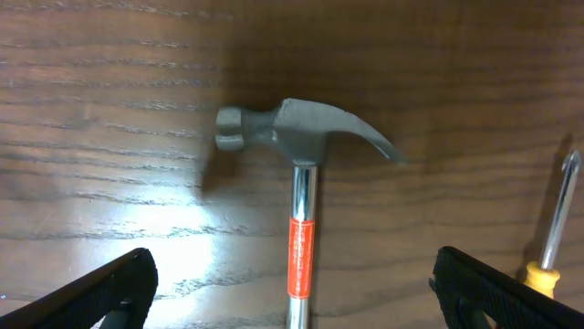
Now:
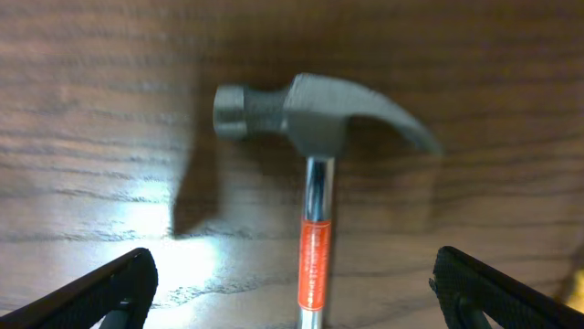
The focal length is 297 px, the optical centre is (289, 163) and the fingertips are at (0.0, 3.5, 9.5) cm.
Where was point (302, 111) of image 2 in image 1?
[289, 128]
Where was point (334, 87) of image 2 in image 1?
[316, 108]
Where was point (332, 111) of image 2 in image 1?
[314, 128]
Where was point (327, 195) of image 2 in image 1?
[311, 197]
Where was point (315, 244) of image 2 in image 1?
[301, 240]
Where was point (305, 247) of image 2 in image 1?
[293, 242]
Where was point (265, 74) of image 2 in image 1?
[259, 95]
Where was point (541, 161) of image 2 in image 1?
[495, 169]
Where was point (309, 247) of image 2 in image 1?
[297, 242]
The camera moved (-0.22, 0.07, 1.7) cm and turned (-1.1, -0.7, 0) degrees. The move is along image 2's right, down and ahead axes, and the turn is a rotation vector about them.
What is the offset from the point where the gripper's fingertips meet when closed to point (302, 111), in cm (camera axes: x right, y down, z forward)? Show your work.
Match in image 1: (289, 128)
Lens distortion: small
Without the rotation = (289, 128) rotated by (1.1, 0.7, 0) degrees = (293, 122)
Shift in y = 122 − 111 = 11 px
Pixels from centre = 122 − 163 = -41 px
Depth = (focal length × move down − pixels from centre × move ahead) ÷ shift = (297 × 0.07 − (-41) × 1.7) ÷ 11 = (20.79 − (-69.7)) ÷ 11 = 90.49 ÷ 11 = 8.2 cm
Right of the camera = (x − centre x) × depth ÷ focal length = (302 − 289) × 8.2 ÷ 297 = 0.4 cm
Down from the camera = (y − centre y) × depth ÷ focal length = (111 − 163) × 8.2 ÷ 297 = -1.4 cm
Offset = (right, down, depth) − fingertips = (0.4, -1.4, 8.2) − (0.0, 3.5, 9.5) = (0.4, -4.9, -1.3) cm
Would closing now pinch that exact spot? no
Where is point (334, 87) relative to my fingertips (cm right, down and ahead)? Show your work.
Match in image 1: (316, 108)
Lens distortion: small
Without the rotation = (316, 108) rotated by (1.1, 0.7, 0) degrees = (320, 102)
Shift in y = 102 − 87 = 15 px
Pixels from centre = 102 − 163 = -61 px
Depth = (focal length × move down − pixels from centre × move ahead) ÷ shift = (297 × 0.07 − (-61) × 1.7) ÷ 15 = (20.79 − (-103.7)) ÷ 15 = 124.49 ÷ 15 = 8.3 cm
Right of the camera = (x − centre x) × depth ÷ focal length = (334 − 289) × 8.3 ÷ 297 = 1.3 cm
Down from the camera = (y − centre y) × depth ÷ focal length = (87 − 163) × 8.3 ÷ 297 = -2.1 cm
Offset = (right, down, depth) − fingertips = (1.3, -2.1, 8.3) − (0.0, 3.5, 9.5) = (1.3, -5.6, -1.2) cm
Would closing now pinch that exact spot? no
